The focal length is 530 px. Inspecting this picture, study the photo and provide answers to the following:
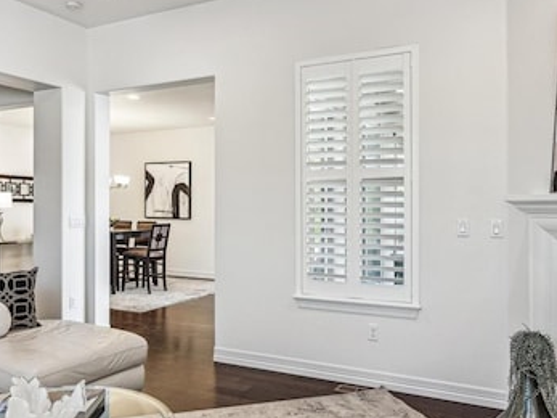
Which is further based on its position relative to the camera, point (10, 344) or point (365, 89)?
point (365, 89)

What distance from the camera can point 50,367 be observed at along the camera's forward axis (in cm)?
290

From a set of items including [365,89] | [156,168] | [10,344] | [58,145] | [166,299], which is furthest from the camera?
[156,168]

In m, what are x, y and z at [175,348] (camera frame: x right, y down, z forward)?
(-0.95, 1.28, 4.85)

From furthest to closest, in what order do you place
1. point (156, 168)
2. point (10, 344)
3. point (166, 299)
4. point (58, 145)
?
1. point (156, 168)
2. point (166, 299)
3. point (58, 145)
4. point (10, 344)

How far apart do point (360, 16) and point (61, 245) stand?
3204mm

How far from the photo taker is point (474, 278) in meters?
3.55

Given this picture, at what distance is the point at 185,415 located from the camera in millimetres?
3291

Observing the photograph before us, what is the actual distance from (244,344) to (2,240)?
512cm

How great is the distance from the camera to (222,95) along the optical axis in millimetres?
4357

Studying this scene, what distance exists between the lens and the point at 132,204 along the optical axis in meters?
10.2

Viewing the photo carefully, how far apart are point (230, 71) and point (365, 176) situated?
56.9 inches

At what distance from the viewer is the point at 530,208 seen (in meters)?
3.06

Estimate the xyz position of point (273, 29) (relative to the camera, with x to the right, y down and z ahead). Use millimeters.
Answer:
(-44, -1414, 4162)

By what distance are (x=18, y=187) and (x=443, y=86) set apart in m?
7.14

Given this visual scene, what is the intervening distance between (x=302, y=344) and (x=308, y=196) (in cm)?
113

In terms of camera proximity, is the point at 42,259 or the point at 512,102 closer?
the point at 512,102

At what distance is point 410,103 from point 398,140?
0.26m

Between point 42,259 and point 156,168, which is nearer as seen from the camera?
point 42,259

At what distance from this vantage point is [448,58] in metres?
3.61

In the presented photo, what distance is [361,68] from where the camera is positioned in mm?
3832

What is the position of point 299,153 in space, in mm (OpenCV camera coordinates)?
(153, -423, 4040)

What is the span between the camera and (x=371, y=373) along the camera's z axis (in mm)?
3843
